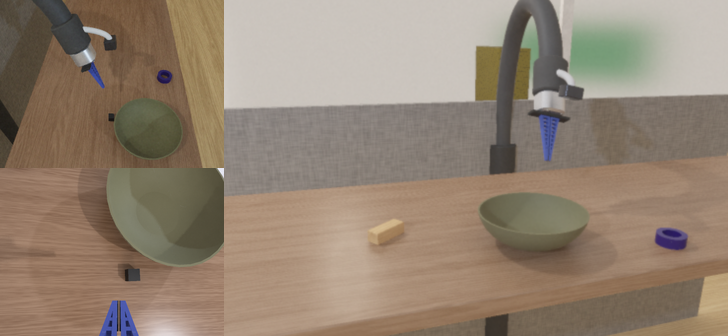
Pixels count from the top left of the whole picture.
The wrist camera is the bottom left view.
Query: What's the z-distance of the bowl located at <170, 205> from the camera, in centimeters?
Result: 26.7 centimeters.
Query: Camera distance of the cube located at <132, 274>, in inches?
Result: 8.6 inches.
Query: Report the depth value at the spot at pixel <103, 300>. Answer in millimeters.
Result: 222 millimeters.
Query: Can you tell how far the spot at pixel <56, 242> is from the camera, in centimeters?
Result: 22.4 centimeters.
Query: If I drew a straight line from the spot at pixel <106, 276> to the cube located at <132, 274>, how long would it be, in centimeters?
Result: 3.8 centimeters.
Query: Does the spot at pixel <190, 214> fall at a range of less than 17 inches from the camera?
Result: Yes.
